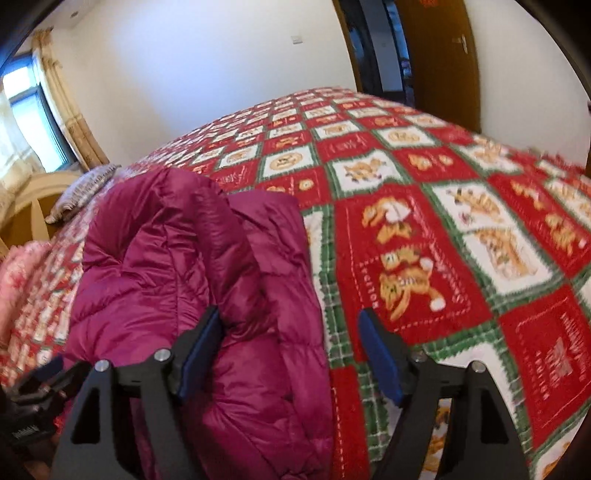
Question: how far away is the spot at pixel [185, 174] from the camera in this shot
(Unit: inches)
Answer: The depth of the spot at pixel [185, 174] is 6.1 in.

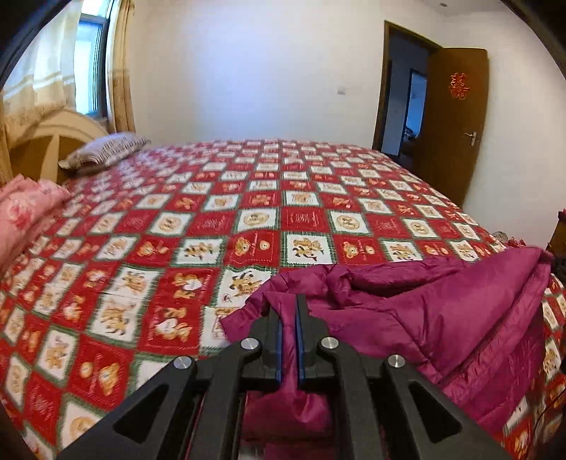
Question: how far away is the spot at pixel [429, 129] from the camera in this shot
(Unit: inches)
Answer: The depth of the spot at pixel [429, 129] is 78.1 in.

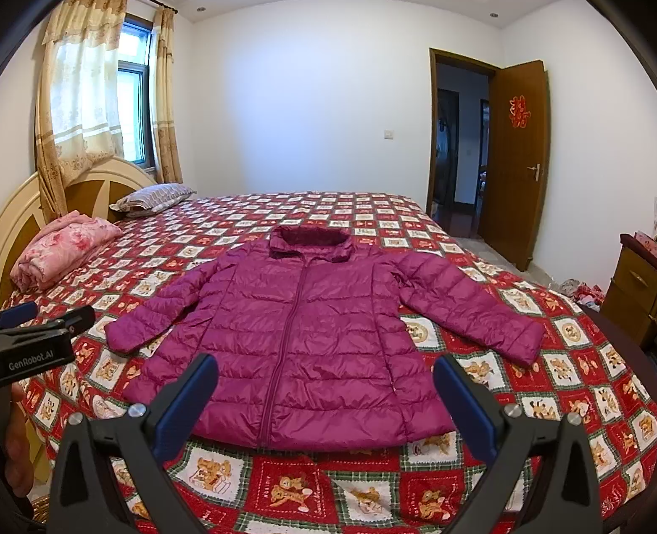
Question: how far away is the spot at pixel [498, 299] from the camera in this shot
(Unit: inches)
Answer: The depth of the spot at pixel [498, 299] is 18.9 in.

